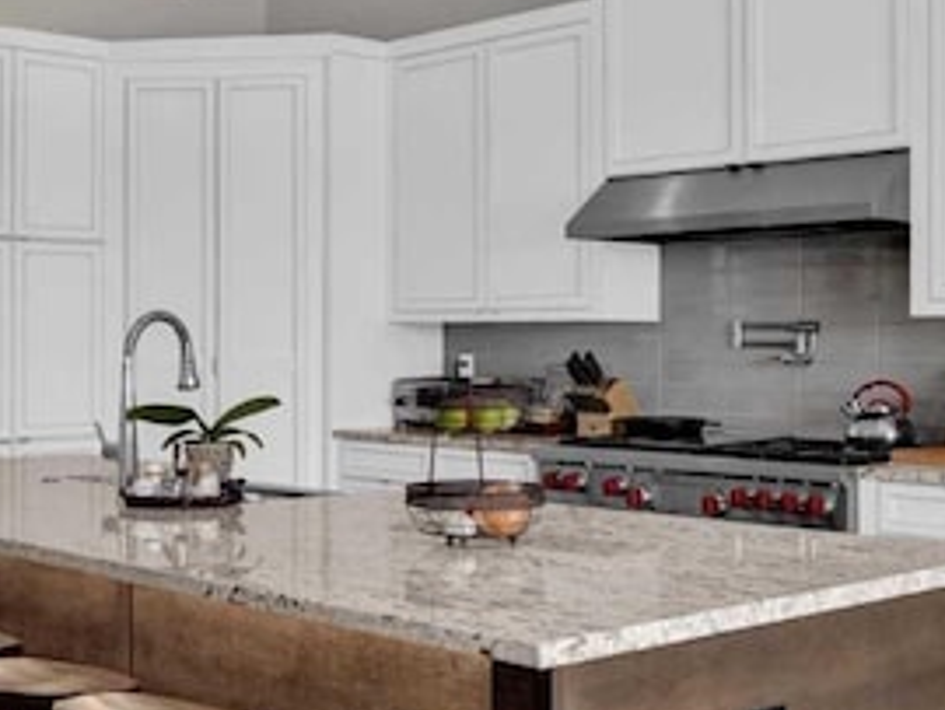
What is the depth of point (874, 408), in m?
5.027
